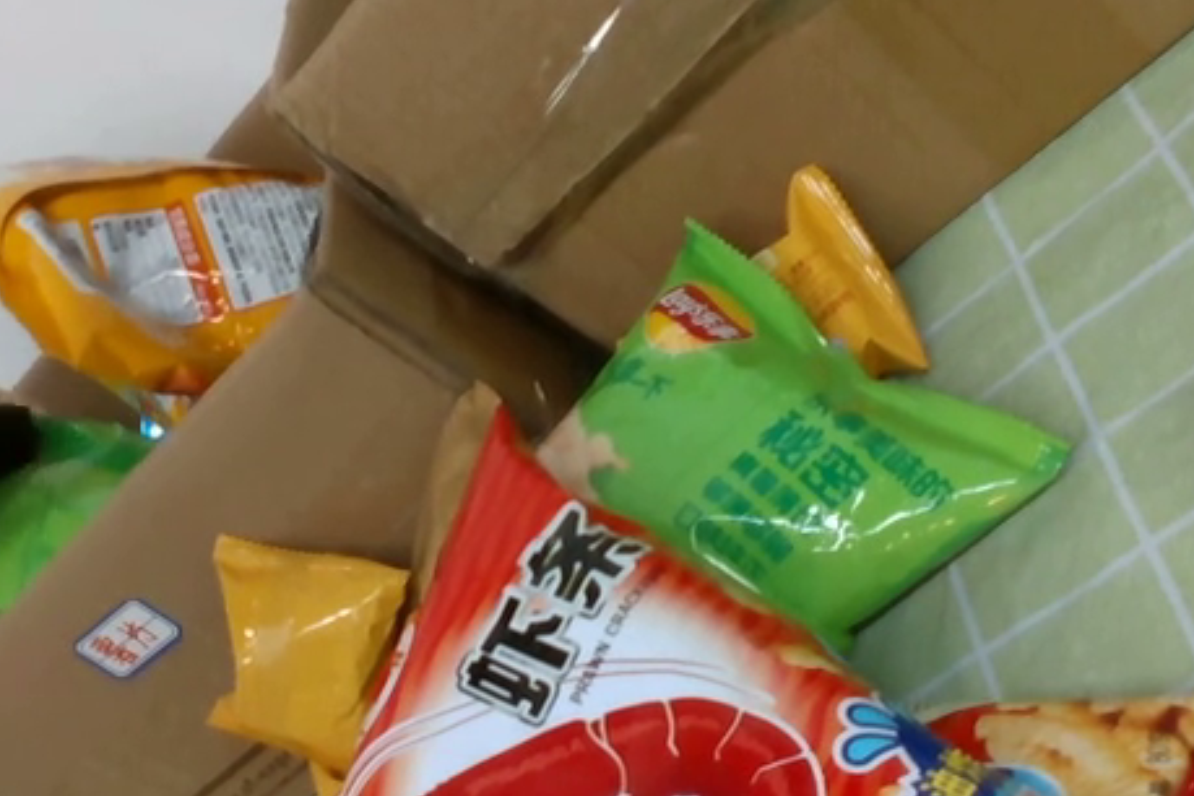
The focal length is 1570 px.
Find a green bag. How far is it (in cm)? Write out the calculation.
Position in the image: (818, 482)
Opposite edges: (620, 350), (957, 550)
Size in the image = √((957 - 620)² + (550 - 350)²) = 392 px
Real size ≈ 11.1 cm
Distance from the camera = focal length × real size / size in the image = 1570 × 11.1 / 392 = 44.5 cm
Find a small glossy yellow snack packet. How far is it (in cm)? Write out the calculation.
Position in the image: (823, 261)
Opposite edges: (805, 308), (879, 258)
Size in the image = √((879 - 805)² + (308 - 258)²) = 89 px
Real size ≈ 2.6 cm
Distance from the camera = focal length × real size / size in the image = 1570 × 2.6 / 89 = 45.9 cm
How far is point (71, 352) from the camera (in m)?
0.48
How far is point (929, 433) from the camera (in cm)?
41.3
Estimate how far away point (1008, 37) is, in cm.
45.7
